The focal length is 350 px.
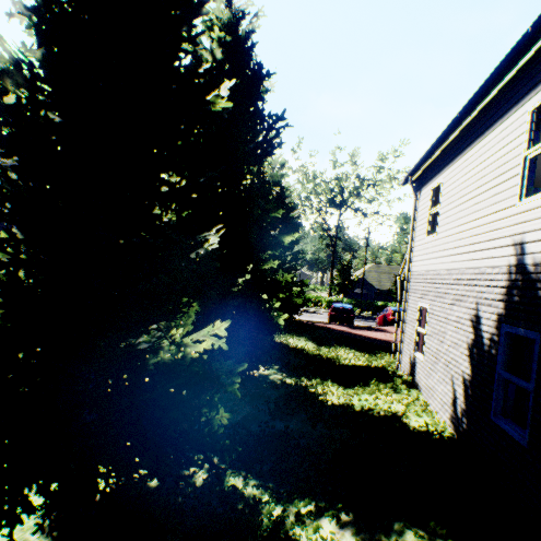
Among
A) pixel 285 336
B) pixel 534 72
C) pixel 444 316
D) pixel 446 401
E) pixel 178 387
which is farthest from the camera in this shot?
pixel 285 336

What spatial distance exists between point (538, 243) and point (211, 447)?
5.96 metres

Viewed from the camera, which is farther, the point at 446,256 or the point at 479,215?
the point at 446,256

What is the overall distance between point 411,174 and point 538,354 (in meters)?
8.43

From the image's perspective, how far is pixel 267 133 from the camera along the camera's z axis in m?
10.4

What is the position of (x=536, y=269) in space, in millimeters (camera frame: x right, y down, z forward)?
(3789, -2, 5065)

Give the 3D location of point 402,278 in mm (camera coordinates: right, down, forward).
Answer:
(5131, 334, 13705)

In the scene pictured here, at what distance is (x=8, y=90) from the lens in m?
4.35

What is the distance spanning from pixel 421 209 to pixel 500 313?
21.1 ft

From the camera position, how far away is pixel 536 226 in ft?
17.0

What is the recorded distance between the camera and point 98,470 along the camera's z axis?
425cm

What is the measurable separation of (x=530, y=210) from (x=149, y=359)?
669 cm

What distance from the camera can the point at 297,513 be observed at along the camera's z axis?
5.18 m

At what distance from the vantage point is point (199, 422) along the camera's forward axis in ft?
21.2

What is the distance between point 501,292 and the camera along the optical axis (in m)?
5.95

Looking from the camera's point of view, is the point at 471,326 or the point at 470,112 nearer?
the point at 471,326

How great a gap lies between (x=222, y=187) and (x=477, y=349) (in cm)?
813

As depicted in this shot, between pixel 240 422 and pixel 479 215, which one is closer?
pixel 479 215

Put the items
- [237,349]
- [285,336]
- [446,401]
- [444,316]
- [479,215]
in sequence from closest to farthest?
[479,215]
[446,401]
[444,316]
[237,349]
[285,336]

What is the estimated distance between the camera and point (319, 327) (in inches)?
747

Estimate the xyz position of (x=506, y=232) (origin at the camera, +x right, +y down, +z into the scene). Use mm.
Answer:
(3985, -630, 6015)

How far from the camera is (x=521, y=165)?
5.76 metres

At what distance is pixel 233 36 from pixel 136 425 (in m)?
11.0
